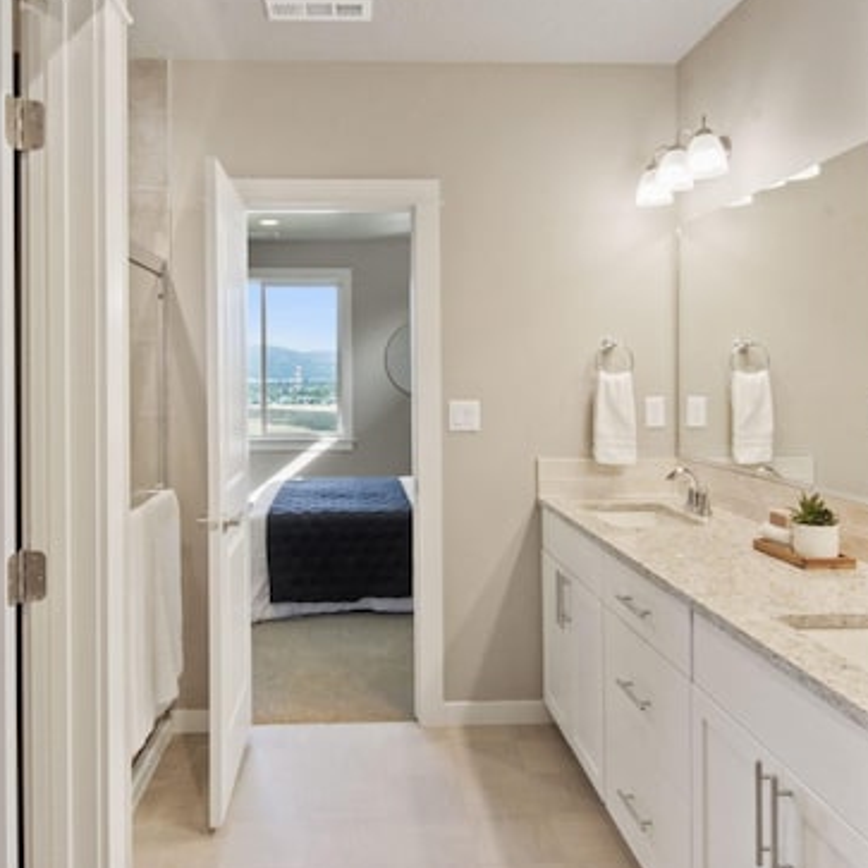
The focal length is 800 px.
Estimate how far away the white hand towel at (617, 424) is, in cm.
312.7
